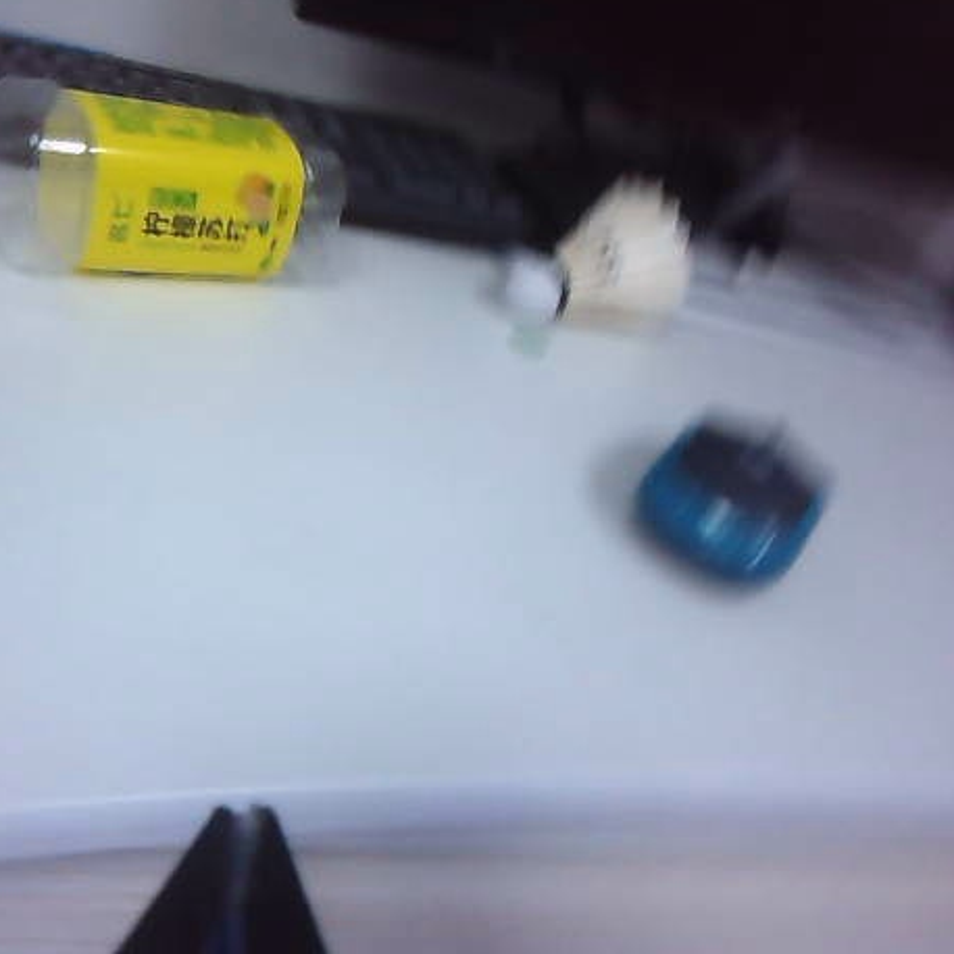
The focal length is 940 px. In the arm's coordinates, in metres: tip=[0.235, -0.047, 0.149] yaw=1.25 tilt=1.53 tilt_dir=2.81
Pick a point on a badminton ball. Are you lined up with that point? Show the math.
Badminton ball: at (619, 261)
Where the gripper would land if it went straight down: below the image
Offset right in the image ≈ 0.151 m
Offset up in the image ≈ 0.371 m
Image right, in the arm's axes = (cos(yaw), sin(yaw)) = (cos(1.25), sin(1.25)) = (0.315, 0.949)
Image up, in the arm's axes = (-sin(yaw), cos(yaw)) = (-0.949, 0.315)
Move = offset right × image right + offset up × image up = 0.151 × (0.315, 0.949) + 0.371 × (-0.949, 0.315) = (-0.305, 0.260) m
New position = tip + move = (0.235, -0.047) + (-0.305, 0.260) = (-0.070, 0.213) m
Length of the move = √((-0.305)² + 0.260²) = 0.401 m
Lined up (within 0.02 m)? 0.401 ≥ 0.02, so no
